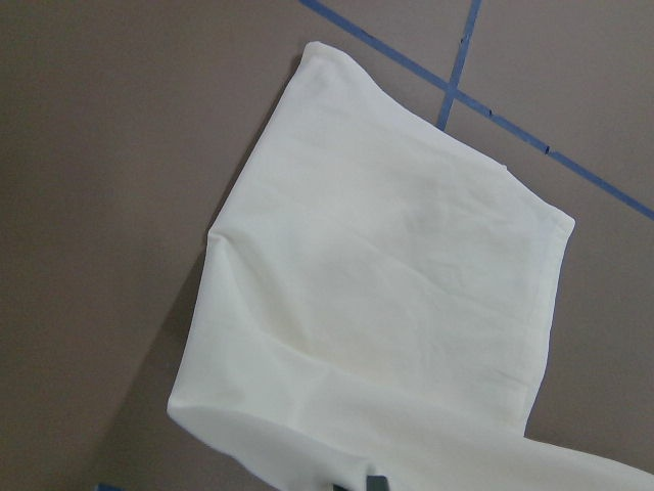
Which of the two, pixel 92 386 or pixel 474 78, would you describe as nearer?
pixel 92 386

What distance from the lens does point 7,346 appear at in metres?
0.297

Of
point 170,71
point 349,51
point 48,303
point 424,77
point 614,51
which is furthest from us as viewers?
point 614,51

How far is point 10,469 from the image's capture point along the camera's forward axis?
0.290 m

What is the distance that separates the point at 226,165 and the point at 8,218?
14.7cm

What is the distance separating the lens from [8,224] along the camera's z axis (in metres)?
0.304

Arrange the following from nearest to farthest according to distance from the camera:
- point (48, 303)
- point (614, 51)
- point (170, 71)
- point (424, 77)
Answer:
point (48, 303) < point (170, 71) < point (424, 77) < point (614, 51)

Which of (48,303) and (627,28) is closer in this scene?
(48,303)

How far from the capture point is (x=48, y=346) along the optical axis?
305 millimetres

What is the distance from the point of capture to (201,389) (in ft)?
1.006

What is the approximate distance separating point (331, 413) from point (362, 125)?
232mm

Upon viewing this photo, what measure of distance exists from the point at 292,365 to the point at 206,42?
0.834ft

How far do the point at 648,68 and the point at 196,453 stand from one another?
648 millimetres

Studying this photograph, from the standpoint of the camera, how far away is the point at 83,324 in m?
0.314

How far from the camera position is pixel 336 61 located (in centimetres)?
39.8

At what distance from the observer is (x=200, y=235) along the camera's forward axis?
1.145 feet

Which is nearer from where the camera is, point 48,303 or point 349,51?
point 48,303

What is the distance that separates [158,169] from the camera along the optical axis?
0.343 metres

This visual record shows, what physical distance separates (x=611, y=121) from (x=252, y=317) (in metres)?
0.464

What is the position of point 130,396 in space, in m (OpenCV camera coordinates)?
(-0.132, 0.099, 0.319)

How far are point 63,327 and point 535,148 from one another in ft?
1.476

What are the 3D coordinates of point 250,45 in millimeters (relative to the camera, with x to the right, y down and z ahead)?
(-61, -162, 381)

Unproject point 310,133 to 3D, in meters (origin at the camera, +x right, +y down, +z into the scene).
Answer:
(-0.014, -0.092, 0.383)
